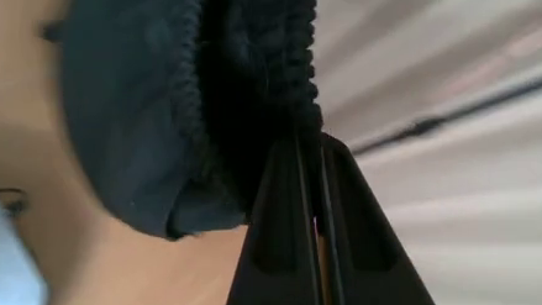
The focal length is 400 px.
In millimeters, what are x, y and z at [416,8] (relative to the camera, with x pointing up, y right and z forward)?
(282, 285, 782)

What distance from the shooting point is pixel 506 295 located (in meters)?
1.03

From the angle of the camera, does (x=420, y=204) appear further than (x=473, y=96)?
Yes

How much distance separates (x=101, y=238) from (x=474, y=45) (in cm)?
107.1

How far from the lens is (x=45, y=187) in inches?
44.08

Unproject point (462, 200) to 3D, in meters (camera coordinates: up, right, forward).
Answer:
(-0.119, 0.471, 0.971)

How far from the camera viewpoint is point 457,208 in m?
1.01

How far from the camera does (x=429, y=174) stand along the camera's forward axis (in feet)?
3.37

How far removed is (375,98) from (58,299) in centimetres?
100.5

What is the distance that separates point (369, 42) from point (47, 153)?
3.019ft

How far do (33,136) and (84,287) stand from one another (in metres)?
0.45

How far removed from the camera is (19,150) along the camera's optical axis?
43.68 inches

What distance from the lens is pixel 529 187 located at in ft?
2.70

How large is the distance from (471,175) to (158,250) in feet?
2.94

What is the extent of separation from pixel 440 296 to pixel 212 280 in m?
0.72

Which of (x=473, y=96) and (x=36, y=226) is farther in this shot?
(x=36, y=226)

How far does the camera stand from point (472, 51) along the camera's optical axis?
0.80m

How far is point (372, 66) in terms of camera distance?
0.96 m

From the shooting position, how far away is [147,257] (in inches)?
47.38

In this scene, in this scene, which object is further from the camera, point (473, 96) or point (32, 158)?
point (32, 158)

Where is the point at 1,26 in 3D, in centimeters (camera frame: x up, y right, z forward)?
(36.0, -76.9, 116.0)
